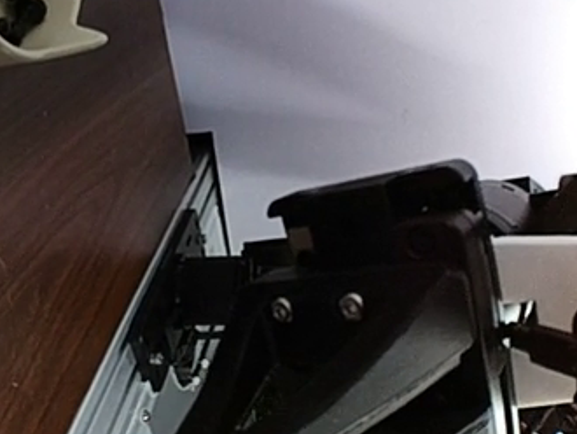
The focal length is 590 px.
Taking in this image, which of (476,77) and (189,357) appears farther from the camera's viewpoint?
(476,77)

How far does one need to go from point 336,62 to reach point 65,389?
16.96 inches

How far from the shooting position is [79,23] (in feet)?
1.21

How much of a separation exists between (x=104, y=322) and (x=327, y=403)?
1.022ft

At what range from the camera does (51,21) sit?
276 millimetres

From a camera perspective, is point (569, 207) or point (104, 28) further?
point (104, 28)

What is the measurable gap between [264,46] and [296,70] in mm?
43

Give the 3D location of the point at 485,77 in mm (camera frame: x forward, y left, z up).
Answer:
(603, -215, 147)

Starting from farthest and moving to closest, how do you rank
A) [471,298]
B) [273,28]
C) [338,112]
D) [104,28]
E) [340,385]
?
[338,112] → [273,28] → [104,28] → [471,298] → [340,385]

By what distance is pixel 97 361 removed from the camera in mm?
371

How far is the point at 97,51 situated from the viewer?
1.290 feet

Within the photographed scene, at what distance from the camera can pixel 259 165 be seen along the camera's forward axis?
26.52 inches

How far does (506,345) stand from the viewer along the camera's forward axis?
152 millimetres

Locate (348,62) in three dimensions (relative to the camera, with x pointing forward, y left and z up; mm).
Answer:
(607, -66, 162)

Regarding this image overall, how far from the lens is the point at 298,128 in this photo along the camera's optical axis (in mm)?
648

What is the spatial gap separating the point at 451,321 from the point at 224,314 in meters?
0.38

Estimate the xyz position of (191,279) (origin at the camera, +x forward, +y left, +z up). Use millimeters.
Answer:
(505, 84, -54)

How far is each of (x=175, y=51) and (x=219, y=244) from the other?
0.774 feet

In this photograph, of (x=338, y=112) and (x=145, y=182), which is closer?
(x=145, y=182)

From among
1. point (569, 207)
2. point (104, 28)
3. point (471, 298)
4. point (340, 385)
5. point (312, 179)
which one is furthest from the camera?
point (312, 179)

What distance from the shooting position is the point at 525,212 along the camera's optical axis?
0.23m

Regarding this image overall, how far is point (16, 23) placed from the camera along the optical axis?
0.26 meters
